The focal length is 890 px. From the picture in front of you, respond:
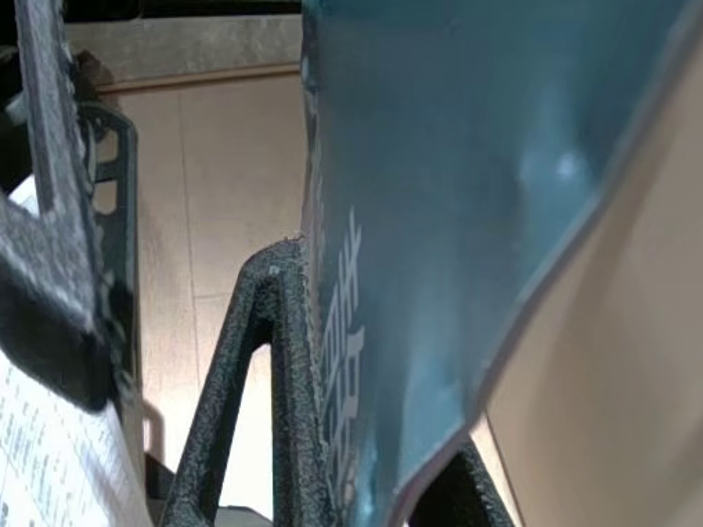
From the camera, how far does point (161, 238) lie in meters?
1.288

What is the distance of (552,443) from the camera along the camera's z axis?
0.836 meters

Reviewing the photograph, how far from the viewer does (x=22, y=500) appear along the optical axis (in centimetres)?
29.2

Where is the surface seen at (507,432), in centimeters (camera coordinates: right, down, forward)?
(16.0, 18.1, 96.2)

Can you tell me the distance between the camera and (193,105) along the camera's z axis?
4.784 ft

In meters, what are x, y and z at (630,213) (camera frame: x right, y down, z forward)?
(0.185, -0.032, 0.637)

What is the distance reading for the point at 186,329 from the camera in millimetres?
1170

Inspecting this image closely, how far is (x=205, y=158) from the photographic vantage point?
4.513 ft

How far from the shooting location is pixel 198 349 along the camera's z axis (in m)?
1.155

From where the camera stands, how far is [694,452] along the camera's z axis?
23.21 inches

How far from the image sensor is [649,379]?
0.635m

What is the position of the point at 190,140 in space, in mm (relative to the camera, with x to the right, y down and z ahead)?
(-261, -193, 1406)
